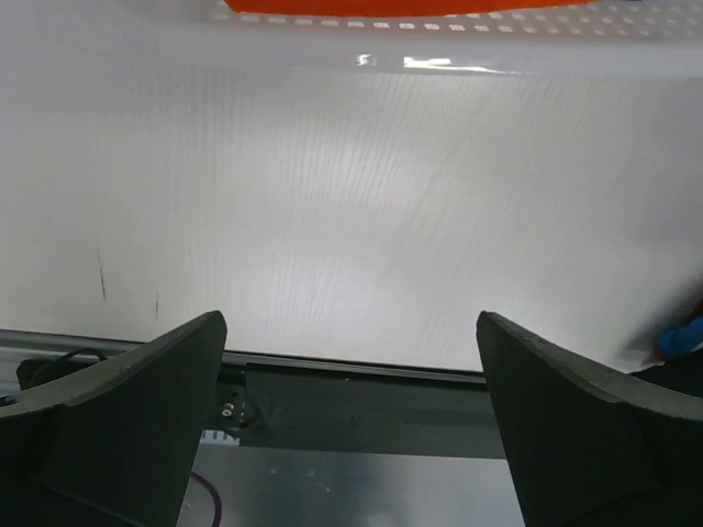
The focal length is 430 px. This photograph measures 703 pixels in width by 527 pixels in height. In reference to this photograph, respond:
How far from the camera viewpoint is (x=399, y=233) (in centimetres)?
34.1

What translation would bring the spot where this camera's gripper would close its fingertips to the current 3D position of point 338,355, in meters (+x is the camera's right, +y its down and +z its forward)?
(-0.013, 0.066, 0.272)

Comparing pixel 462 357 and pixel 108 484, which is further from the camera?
pixel 462 357

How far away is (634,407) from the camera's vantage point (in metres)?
0.067

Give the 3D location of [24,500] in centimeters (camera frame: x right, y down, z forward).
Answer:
(-4.8, 3.4, 6.3)

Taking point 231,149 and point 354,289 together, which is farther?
point 354,289

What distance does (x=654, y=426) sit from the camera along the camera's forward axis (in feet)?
0.202

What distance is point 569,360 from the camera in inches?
3.79

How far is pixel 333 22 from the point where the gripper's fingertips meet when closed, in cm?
11.5

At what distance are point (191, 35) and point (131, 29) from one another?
0.020 meters

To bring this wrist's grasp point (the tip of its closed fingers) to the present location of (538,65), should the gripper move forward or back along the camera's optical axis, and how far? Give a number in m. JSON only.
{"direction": "forward", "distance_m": 0.027}

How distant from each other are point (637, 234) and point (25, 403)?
16.64 inches

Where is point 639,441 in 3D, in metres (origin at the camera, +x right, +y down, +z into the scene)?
(0.044, 0.026, 0.065)

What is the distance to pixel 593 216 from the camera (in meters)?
0.350

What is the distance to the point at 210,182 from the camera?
298 millimetres

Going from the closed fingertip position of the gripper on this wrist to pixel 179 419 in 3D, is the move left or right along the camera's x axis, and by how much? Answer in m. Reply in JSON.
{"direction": "left", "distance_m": 0.044}

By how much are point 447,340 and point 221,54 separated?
33.8 cm

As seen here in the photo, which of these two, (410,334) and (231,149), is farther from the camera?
(410,334)

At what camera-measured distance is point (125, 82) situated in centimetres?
25.3

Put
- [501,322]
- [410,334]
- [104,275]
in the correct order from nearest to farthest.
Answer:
[501,322]
[104,275]
[410,334]

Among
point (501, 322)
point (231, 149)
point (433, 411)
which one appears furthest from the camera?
point (433, 411)

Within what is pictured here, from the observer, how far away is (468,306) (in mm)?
399

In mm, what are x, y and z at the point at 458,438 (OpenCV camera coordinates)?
(129, 209, 532)

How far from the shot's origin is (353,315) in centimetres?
39.1

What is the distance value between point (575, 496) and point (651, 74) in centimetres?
18.3

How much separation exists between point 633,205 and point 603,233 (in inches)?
1.19
